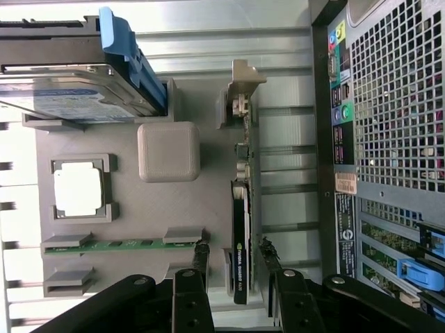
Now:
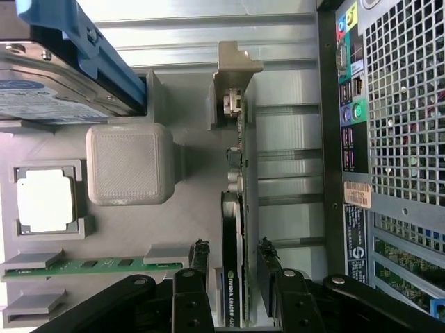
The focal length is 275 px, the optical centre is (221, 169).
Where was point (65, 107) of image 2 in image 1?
[103, 108]
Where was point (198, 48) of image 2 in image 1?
[209, 57]
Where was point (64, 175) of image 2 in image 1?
[94, 167]
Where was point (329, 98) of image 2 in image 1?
[322, 101]
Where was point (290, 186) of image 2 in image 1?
[289, 178]
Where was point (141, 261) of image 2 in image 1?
[160, 241]
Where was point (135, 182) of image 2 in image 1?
[175, 164]
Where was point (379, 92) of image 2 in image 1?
[362, 96]
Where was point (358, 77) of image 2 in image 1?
[346, 83]
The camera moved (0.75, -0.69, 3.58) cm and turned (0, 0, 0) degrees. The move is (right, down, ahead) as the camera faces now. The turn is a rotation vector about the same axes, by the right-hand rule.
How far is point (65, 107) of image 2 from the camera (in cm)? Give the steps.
Match in image 1: (103, 108)
Lens distortion: small
With the camera's turn undone = (103, 108) rotated by (0, 0, 0) degrees = (103, 108)
Parallax in x = 103 − 65 = 38 px
Pixels from centre = 103 − 221 = -118 px
Depth = (focal length × move right − pixels from centre × move ahead) / parallax = (275 × 0.75 − (-118) × 3.58) / 38 = (206.25 − (-422.44)) / 38 = 628.69 / 38 = 16.5 cm
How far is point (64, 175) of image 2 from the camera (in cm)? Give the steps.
Match in image 1: (94, 167)
Lens distortion: small
With the camera's turn undone = (94, 167) rotated by (0, 0, 0) degrees = (94, 167)
Parallax in x = 94 − 64 = 30 px
Pixels from centre = 94 − 221 = -127 px
Depth = (focal length × move right − pixels from centre × move ahead) / parallax = (275 × 0.75 − (-127) × 3.58) / 30 = (206.25 − (-454.66)) / 30 = 660.91 / 30 = 22.0 cm
